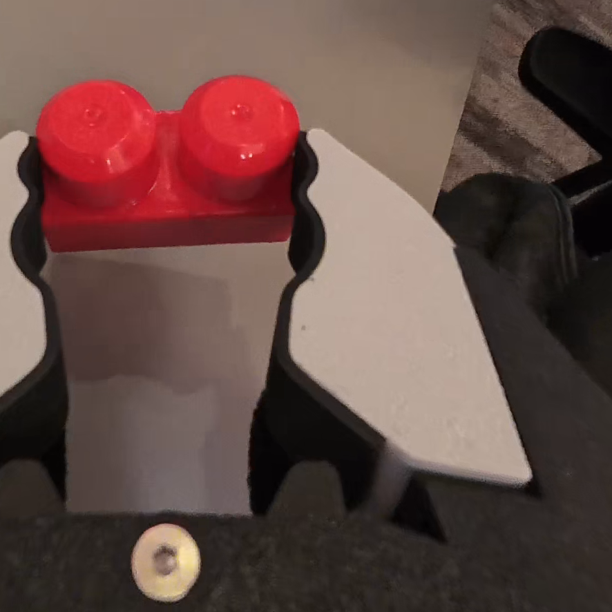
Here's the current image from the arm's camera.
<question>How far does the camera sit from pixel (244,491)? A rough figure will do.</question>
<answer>approx. 20 cm</answer>
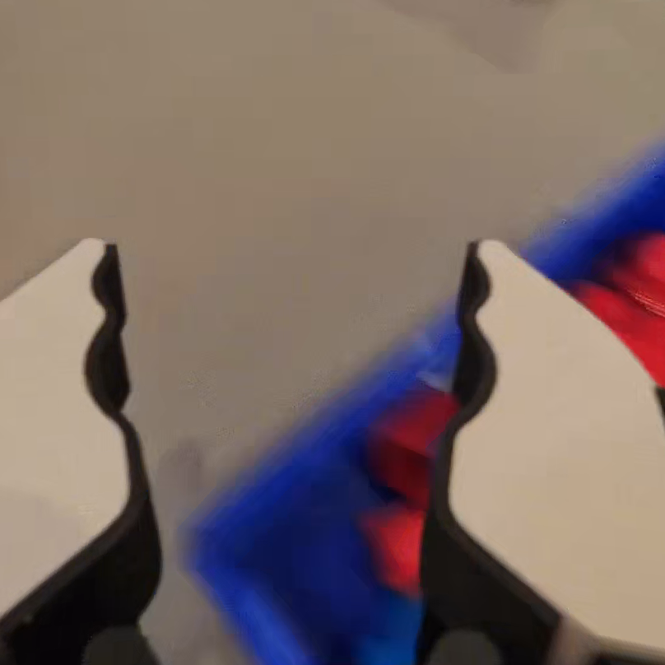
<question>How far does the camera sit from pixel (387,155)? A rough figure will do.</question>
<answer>approx. 37 cm</answer>
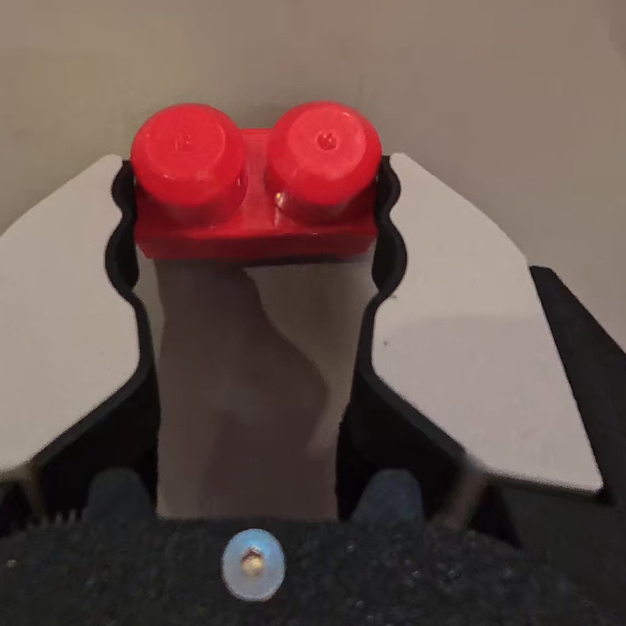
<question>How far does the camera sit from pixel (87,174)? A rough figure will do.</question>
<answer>approx. 11 cm</answer>
